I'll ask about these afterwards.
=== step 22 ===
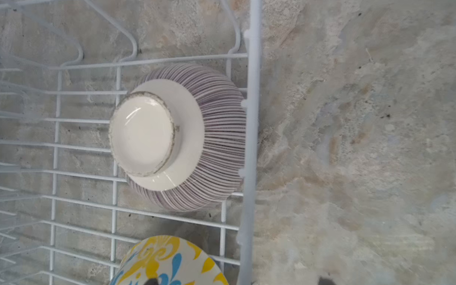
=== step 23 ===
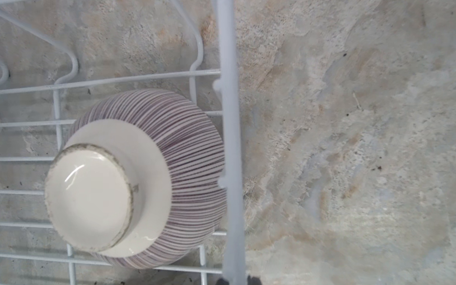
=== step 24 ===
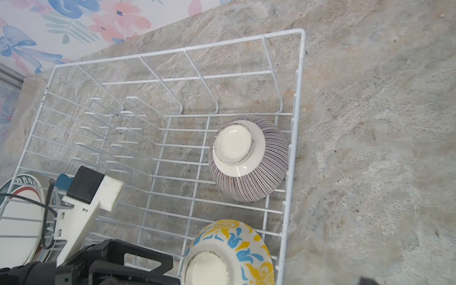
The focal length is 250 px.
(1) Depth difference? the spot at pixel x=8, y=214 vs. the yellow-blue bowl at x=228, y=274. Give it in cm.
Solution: 27.5cm
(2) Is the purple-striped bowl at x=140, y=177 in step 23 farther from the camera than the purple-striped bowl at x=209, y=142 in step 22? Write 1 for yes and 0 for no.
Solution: 0
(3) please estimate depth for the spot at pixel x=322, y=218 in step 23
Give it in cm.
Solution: 17.5cm
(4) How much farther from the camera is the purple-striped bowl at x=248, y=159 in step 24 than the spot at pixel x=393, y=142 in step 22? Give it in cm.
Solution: 11.3cm
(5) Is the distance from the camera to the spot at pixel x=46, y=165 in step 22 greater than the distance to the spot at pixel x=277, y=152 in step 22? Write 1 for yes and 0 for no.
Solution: 1
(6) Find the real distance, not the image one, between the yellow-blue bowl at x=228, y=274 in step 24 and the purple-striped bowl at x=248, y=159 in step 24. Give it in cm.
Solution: 11.6cm
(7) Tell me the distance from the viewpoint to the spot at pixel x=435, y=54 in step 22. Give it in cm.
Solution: 17.0cm
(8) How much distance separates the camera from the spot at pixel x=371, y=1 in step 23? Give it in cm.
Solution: 16.2cm
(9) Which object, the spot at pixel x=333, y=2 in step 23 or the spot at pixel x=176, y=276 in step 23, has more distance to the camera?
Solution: The spot at pixel x=176, y=276 in step 23
